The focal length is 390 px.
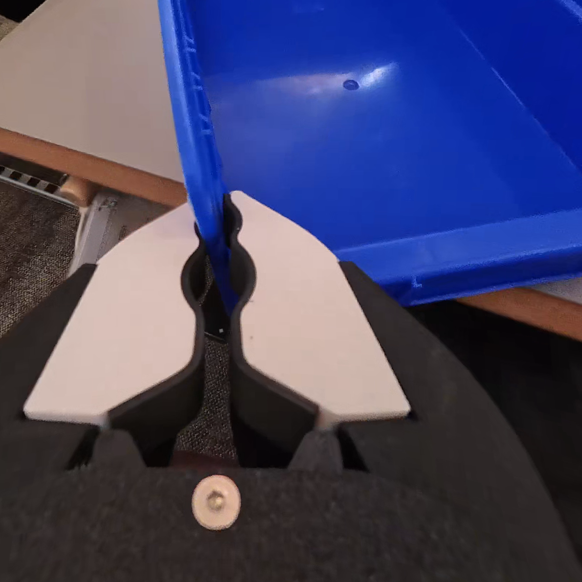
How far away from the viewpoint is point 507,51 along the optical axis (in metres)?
0.245

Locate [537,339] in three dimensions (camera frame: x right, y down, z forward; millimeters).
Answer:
(179, 31, 341)

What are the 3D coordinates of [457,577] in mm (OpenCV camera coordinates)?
(17, 30, 52)

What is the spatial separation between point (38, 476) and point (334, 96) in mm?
245

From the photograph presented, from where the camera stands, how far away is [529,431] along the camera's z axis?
313 millimetres

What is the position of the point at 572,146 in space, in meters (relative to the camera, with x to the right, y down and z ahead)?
(0.146, -0.079, 0.228)

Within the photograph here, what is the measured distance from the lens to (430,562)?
0.173 feet

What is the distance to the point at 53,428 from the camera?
0.060 m

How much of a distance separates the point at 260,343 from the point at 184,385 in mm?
16

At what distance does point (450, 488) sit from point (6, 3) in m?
0.460

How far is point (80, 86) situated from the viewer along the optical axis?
22.9 centimetres

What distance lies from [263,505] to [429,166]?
0.689ft

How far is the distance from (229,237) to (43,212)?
1.126 metres

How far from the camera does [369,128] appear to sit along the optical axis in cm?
23.1

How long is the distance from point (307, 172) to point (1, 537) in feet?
0.652

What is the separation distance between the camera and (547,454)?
0.307 m

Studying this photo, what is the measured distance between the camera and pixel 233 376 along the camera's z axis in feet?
0.251

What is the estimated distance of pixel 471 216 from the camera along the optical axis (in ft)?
0.704
